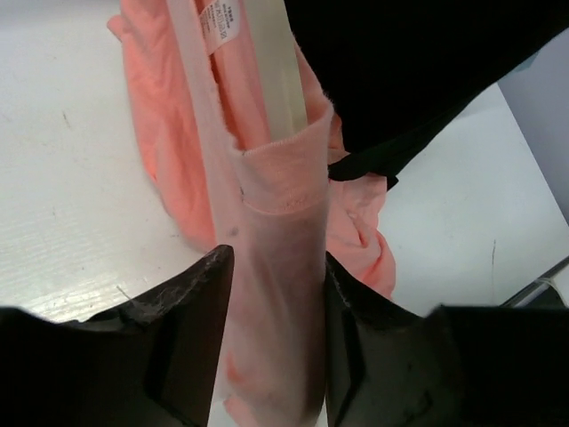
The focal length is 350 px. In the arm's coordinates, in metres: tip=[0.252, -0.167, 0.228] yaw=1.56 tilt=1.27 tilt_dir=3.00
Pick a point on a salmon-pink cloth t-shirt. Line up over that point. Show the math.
Salmon-pink cloth t-shirt: pixel (244, 190)
Spot straight below the gripper: (270, 255)
Gap right in the picture: about -0.023 m
Gap up in the picture: about 0.012 m
Picture right, in the arm's axes = (cos(yaw), sin(yaw)) = (cos(1.56), sin(1.56)) = (0.011, 1.000)
Picture up, in the arm's axes = (-sin(yaw), cos(yaw)) = (-1.000, 0.011)
Move = gap right * picture right + gap up * picture up = -0.023 * (0.011, 1.000) + 0.012 * (-1.000, 0.011) = (-0.012, -0.023) m
New position = tip + move = (0.252, -0.167) + (-0.012, -0.023) = (0.240, -0.190) m
Distance to move = sqrt((-0.012)^2 + (-0.023)^2) = 0.026 m
Lined up before the move (within 0.02 m)? 0.026 >= 0.02, so no
